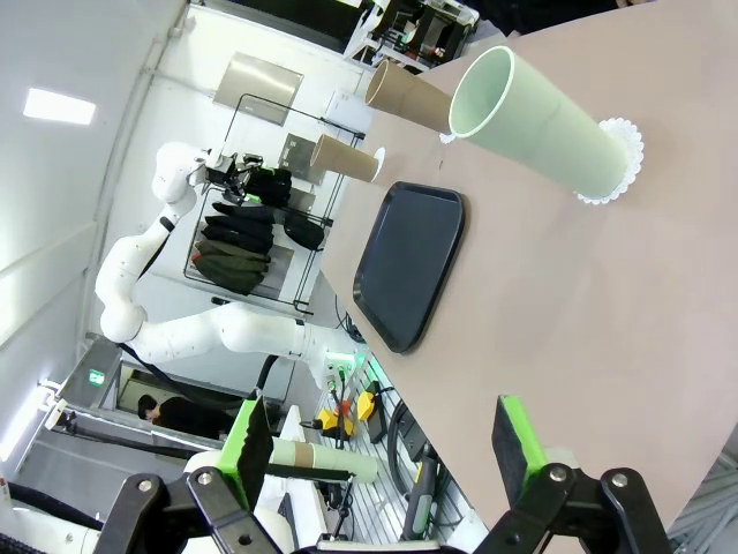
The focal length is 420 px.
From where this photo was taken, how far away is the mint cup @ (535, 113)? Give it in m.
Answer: 0.28
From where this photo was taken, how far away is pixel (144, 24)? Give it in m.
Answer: 2.82
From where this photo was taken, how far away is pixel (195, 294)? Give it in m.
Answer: 4.23
